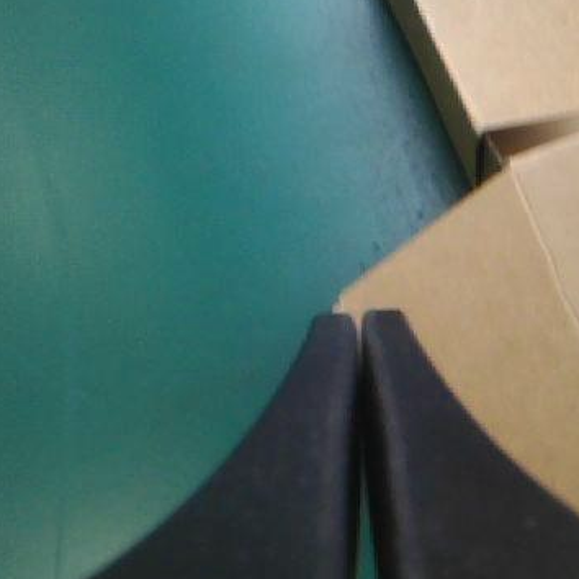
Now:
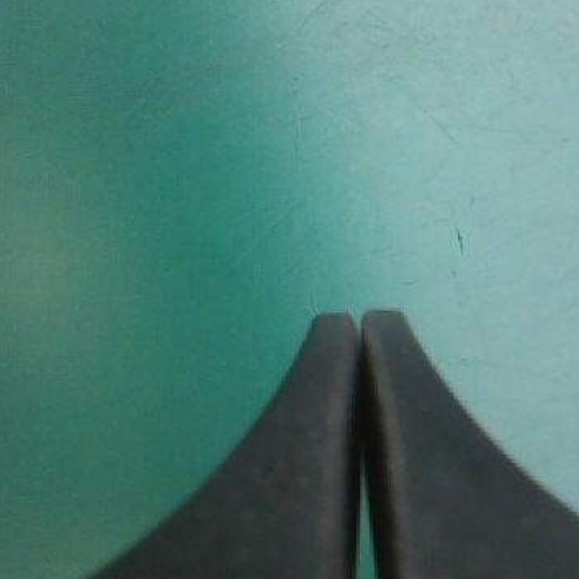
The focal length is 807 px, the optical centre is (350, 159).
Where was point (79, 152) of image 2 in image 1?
[147, 468]
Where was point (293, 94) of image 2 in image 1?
hidden
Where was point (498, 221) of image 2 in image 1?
hidden
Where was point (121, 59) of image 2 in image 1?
[170, 374]
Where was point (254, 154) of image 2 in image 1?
hidden
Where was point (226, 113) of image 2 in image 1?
hidden
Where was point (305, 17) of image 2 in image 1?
hidden
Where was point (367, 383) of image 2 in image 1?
on the gripper
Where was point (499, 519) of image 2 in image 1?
on the gripper
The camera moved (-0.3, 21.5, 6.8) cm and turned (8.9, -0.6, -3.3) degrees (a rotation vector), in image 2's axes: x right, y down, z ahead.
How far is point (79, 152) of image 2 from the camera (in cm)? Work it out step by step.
In image 1: (147, 468)
Lens distortion: small
With the camera's turn undone = (147, 468) rotated by (-8.9, 0.6, 3.3) degrees = (119, 608)
Shift in y = 608 - 152 = 456 px
Pixels from centre = 608 - 159 = 449 px
Depth = (focal length · move down - pixels from centre · move ahead) / shift = (807 · 21.5 - 449 · 6.8) / 456 = (17350.5 - 3053.2) / 456 = 14297.3 / 456 = 31.4 cm
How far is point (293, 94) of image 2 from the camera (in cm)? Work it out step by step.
In image 1: hidden, so can't triangulate
Depth by eye ≈ 32.1 cm
